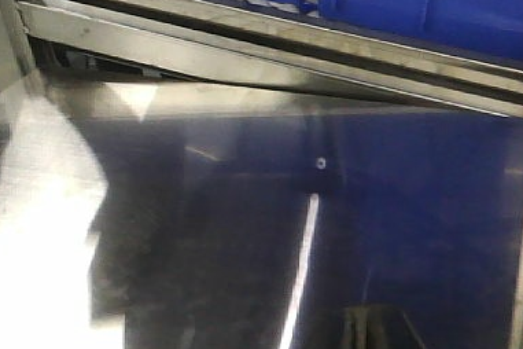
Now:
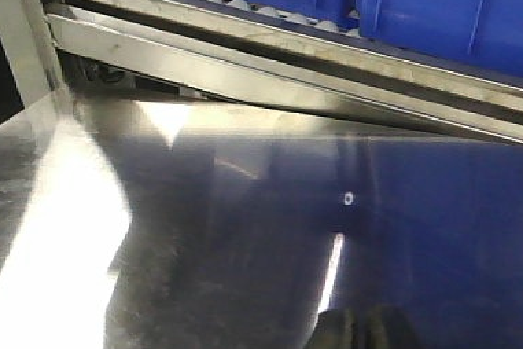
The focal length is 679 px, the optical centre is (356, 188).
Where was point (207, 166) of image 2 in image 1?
[180, 139]
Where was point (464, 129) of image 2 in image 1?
[420, 99]
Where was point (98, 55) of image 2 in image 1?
[68, 40]
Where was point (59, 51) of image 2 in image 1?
[30, 37]
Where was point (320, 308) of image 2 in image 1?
[297, 260]
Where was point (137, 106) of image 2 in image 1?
[109, 87]
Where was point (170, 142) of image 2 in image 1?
[142, 118]
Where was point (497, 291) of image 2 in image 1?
[451, 236]
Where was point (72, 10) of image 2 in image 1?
out of view
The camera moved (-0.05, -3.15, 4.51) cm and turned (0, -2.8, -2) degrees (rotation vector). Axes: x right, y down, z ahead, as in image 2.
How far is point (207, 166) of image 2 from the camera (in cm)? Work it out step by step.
In image 1: (180, 139)
Lens distortion: small
Corrected for the turn = (180, 139) rotated by (0, 2.8, 2) degrees = (217, 134)
Disparity in y = 134 - 166 = -32 px
Pixels from centre = 134 - 188 = -54 px
Depth = (focal length · move down - pixels from centre · move ahead) / disparity = (679 · (-3.15) - (-54) · 4.51) / (-32) = (-2138.85 - (-243.54)) / (-32) = -1895.31 / (-32) = 59.2 cm
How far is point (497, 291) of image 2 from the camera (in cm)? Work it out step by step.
In image 1: (451, 236)
Lens distortion: small
Corrected for the turn = (451, 236) rotated by (0, 2.8, 2) degrees = (483, 240)
Disparity in y = 240 - 291 = -51 px
Pixels from centre = 240 - 188 = 52 px
Depth = (focal length · move down - pixels from centre · move ahead) / disparity = (679 · (-3.15) - 52 · 4.51) / (-51) = (-2138.85 - 234.52) / (-51) = -2373.37 / (-51) = 46.5 cm
